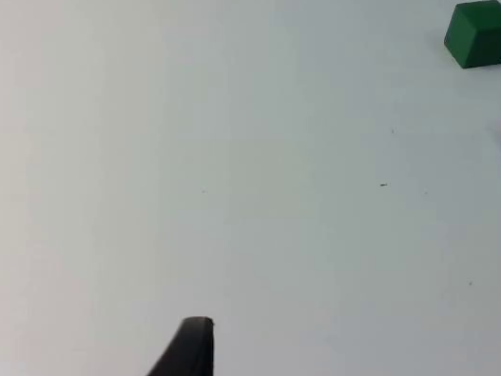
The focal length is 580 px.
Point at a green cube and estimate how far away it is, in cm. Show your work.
Location: (482, 29)
Endpoints: (477, 2), (485, 64)
Apparent size = sqrt((485 - 477)**2 + (64 - 2)**2) = 63 px
Physical size ~ 6.7 cm
Depth = focal length * physical size / apparent size = 580 * 6.7 / 63 = 61.7 cm
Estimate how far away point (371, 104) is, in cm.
60.4
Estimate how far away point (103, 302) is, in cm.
45.0
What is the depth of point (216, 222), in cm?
50.1
